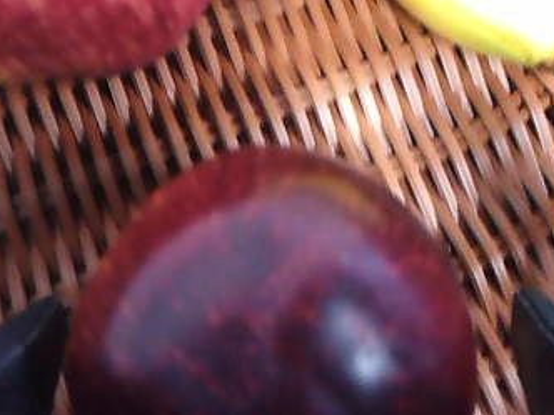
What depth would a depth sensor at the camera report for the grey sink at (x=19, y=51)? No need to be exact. not in frame
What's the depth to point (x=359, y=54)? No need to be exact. roughly 17 centimetres
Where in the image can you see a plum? (x=271, y=340)
